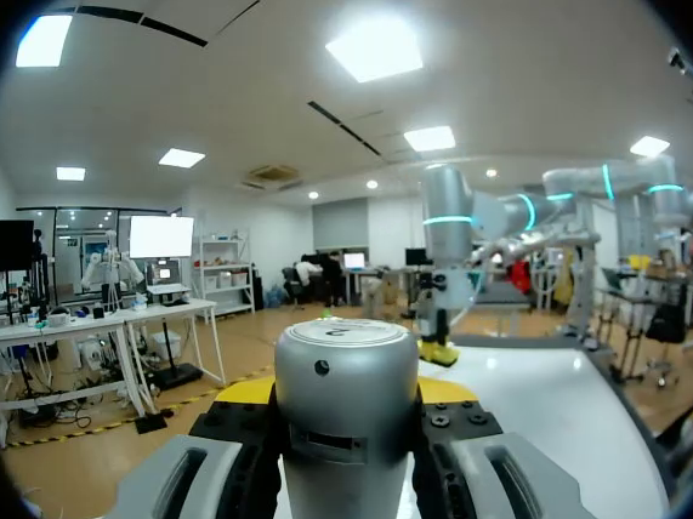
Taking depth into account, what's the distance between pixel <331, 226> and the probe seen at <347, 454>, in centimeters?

I'd say 575.2 centimeters.

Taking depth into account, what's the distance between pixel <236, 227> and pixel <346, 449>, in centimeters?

I'd say 537.4 centimeters.

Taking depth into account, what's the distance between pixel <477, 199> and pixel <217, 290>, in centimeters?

I'd say 457.8 centimeters.

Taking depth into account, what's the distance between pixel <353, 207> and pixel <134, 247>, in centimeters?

I'd say 450.0 centimeters.

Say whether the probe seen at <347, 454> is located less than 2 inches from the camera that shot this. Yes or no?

No

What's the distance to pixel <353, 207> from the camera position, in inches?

About 217.7 inches.

